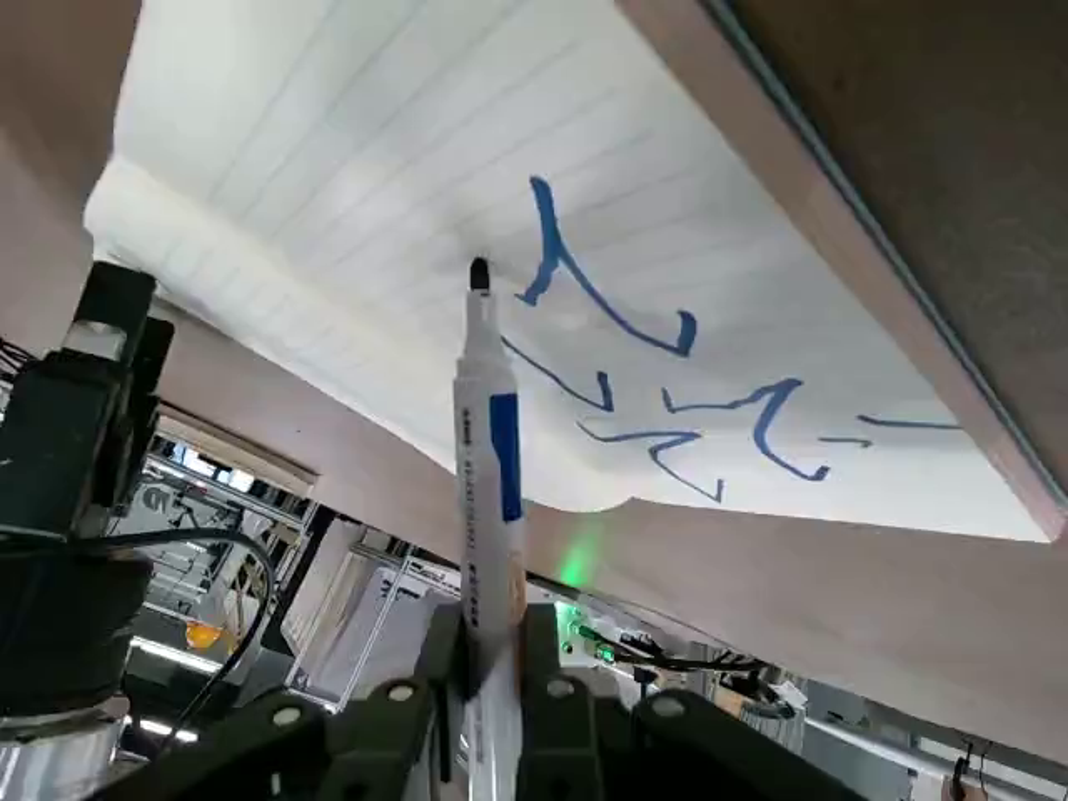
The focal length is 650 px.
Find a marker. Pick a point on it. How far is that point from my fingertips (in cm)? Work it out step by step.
Where the fingertips would meet: pixel (500, 630), depth ≈ 15.6 cm
Marker: pixel (484, 387), depth ≈ 12.8 cm
Ahead = object depth - fingertip depth = 12.8 - 15.6 = -2.8 cm
Right of the fingertips ≈ -0.2 cm
Down from the fingertips ≈ -5.8 cm
Straight-line distance = √(ahead² + right² + down²) = √((-2.8)² + (-0.2)² + (-5.8)²) = 6.4 cm
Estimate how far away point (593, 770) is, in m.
0.08
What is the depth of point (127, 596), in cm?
26.7
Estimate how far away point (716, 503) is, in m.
0.23
